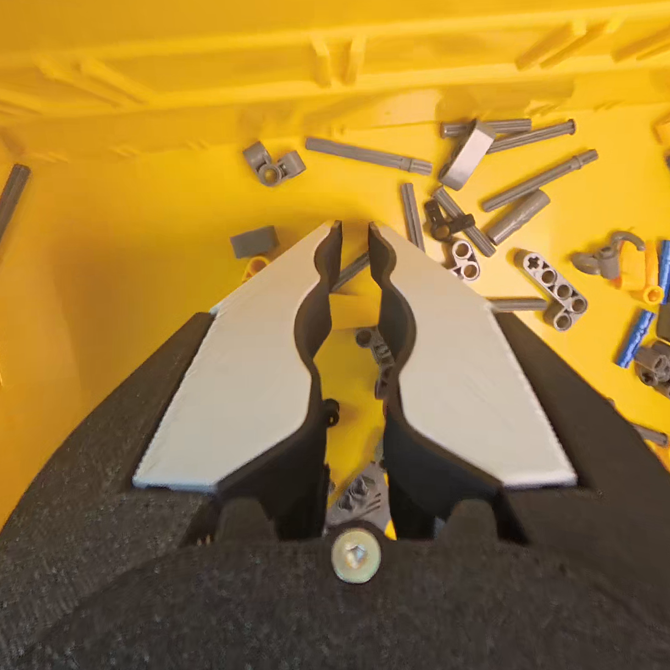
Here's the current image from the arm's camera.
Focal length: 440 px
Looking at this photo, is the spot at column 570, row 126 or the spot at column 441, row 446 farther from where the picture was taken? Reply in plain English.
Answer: I think the spot at column 570, row 126.
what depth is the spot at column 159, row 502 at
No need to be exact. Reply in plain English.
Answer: About 7 cm.
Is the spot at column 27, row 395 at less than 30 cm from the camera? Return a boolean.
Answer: True
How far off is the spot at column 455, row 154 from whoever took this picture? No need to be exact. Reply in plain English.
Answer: Depth: 14 cm.
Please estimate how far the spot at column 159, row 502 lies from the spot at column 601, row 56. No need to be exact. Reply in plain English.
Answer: I get 12 cm.
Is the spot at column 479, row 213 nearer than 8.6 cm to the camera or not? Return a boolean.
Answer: False
